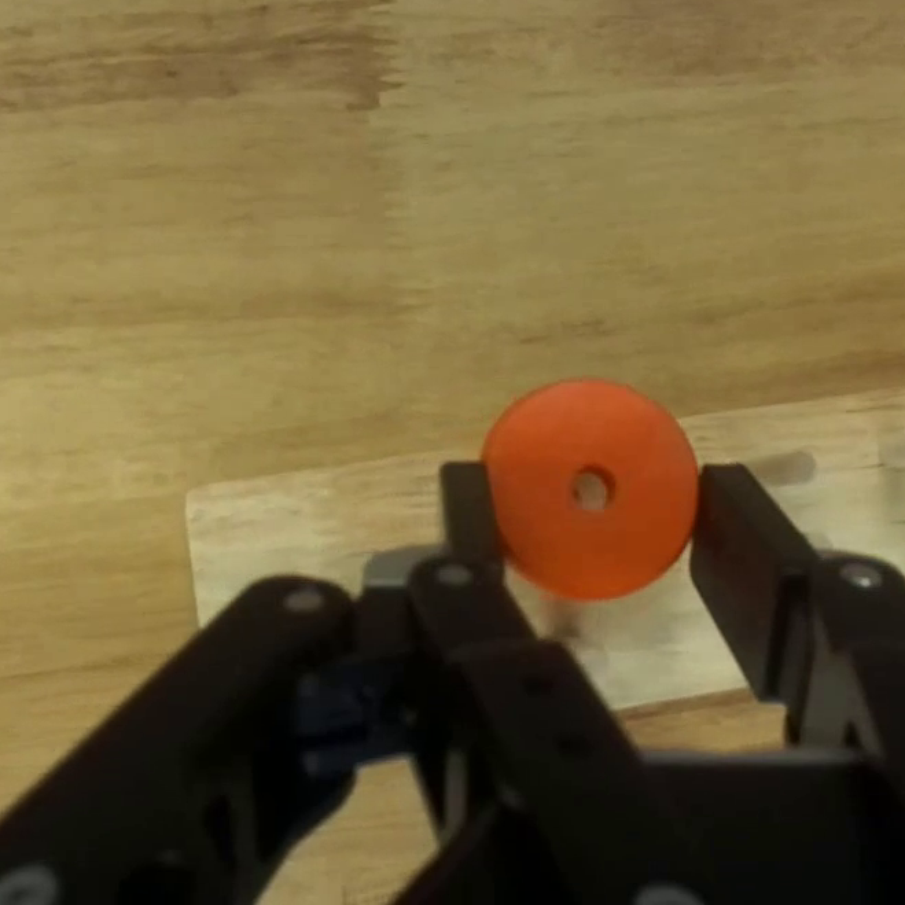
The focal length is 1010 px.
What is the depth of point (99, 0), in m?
0.210
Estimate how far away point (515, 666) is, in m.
0.100
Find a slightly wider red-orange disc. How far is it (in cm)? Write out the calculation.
Pixel: (592, 550)
Edge pixels: (571, 381), (620, 595)
Apparent size = sqrt((620 - 571)^2 + (595 - 381)^2) = 220 px
Physical size ≈ 3.5 cm
Distance from the camera = focal length * physical size / apparent size = 1010 * 3.5 / 220 = 16.1 cm
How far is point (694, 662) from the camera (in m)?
0.201
